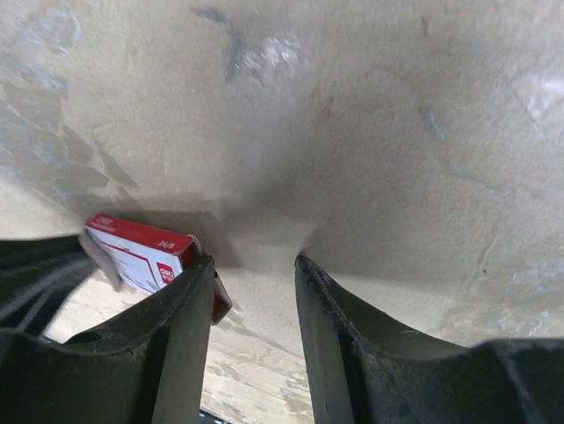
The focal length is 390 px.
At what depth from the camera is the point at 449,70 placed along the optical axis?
87 mm

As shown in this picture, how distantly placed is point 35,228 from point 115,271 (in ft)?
0.245

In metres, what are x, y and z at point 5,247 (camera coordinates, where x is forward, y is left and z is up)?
(0.143, 0.108, -0.014)

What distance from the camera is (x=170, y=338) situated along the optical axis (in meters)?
0.076

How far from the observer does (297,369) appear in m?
0.214

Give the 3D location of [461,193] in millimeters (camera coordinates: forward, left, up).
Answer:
(106, -48, 5)

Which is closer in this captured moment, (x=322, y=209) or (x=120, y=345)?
(x=120, y=345)

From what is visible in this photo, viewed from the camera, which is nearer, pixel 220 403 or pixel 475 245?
pixel 475 245

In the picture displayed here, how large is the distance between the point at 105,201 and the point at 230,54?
102 mm

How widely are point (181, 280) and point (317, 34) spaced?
0.075m

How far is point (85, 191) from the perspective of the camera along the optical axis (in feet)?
0.560

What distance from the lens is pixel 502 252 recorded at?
4.51 inches

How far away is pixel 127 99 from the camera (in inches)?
4.92

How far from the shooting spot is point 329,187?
0.395ft

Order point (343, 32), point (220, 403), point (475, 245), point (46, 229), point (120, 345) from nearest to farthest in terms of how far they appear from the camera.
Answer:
point (120, 345) < point (343, 32) < point (475, 245) < point (46, 229) < point (220, 403)

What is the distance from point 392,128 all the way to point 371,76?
15 mm

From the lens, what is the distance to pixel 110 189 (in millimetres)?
163

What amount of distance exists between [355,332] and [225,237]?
0.090 meters

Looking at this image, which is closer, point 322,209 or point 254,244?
point 322,209

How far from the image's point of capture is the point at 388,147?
4.12 inches

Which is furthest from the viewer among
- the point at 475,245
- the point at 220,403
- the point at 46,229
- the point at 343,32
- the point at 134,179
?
the point at 220,403

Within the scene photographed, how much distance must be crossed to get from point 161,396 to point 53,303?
0.128m

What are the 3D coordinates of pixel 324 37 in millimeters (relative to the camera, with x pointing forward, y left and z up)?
(91, -10, 41)
